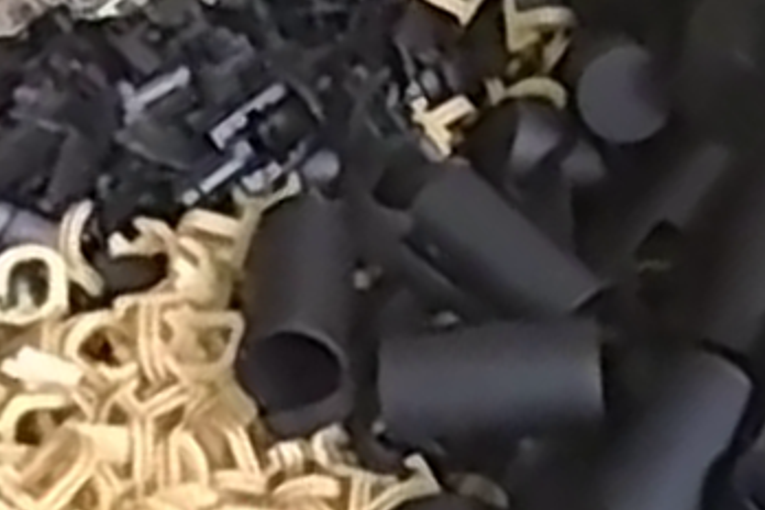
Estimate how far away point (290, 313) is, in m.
0.485
